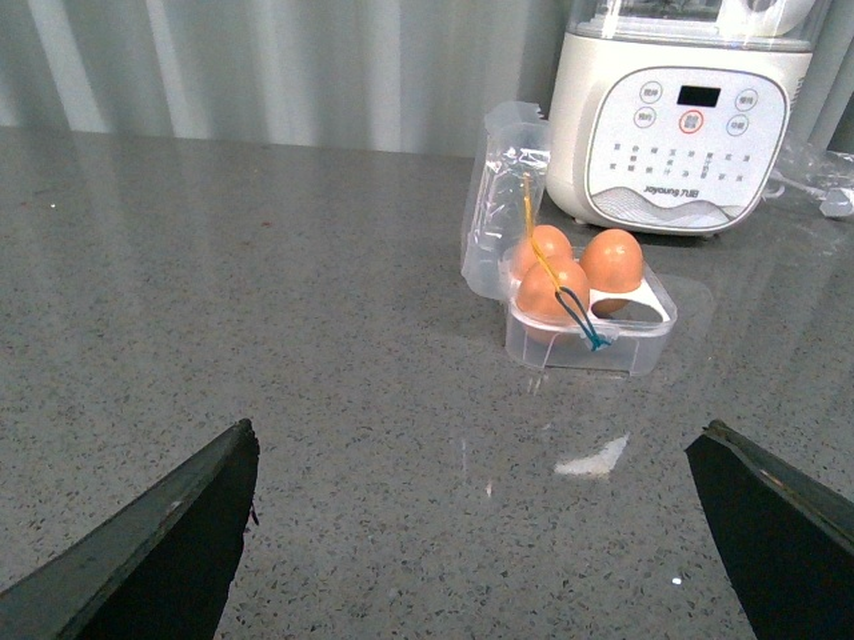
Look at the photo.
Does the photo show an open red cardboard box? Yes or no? No.
Find the box and give the pixel. (681, 112)
